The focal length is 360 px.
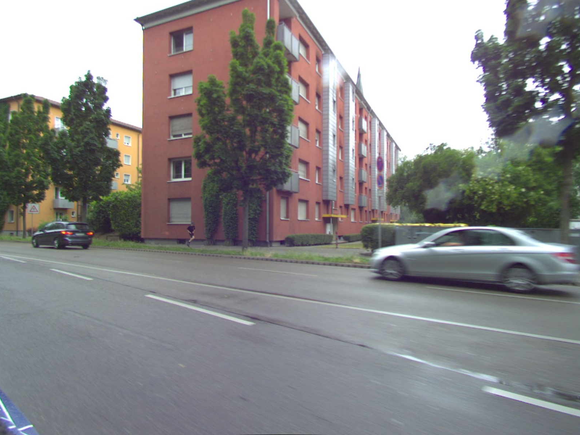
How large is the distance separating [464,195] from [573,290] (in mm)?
13245

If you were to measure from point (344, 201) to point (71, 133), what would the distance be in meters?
22.7

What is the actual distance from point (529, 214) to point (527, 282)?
17212 millimetres

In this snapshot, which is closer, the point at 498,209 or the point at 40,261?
the point at 40,261

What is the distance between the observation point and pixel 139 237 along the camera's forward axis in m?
25.3

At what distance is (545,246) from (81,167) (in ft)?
82.2

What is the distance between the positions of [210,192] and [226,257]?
22.8 feet

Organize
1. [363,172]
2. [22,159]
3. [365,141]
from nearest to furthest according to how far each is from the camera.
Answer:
[22,159], [363,172], [365,141]

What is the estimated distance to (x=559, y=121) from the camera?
9.71 metres

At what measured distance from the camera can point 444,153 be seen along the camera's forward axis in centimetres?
2610

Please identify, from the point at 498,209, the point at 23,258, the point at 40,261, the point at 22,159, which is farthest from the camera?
the point at 22,159

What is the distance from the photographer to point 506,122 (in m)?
10.7

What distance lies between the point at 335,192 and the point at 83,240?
60.9 ft

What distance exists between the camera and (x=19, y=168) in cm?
3012

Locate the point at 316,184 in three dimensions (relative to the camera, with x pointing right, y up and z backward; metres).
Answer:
(1.98, 2.41, -27.21)

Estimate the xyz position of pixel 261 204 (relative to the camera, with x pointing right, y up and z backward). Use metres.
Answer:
(-1.66, 0.73, -21.01)

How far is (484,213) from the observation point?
20.4 meters

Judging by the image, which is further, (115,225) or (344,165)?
(344,165)

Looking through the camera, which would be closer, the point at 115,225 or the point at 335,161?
the point at 115,225

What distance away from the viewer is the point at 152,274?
396 inches

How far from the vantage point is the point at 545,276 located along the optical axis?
744cm

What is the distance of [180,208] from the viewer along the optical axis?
23.7m

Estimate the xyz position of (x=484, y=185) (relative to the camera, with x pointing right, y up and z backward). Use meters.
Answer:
(10.48, 1.71, -19.75)
